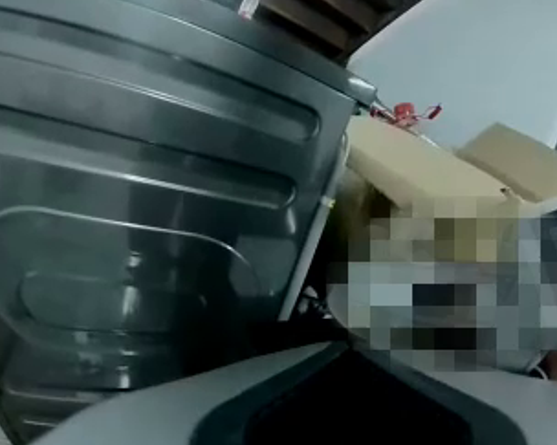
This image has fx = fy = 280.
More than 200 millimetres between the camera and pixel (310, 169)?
Yes
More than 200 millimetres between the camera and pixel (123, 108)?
Yes
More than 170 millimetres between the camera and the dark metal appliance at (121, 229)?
Yes
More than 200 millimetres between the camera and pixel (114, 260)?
Yes
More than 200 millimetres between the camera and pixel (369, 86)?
Yes
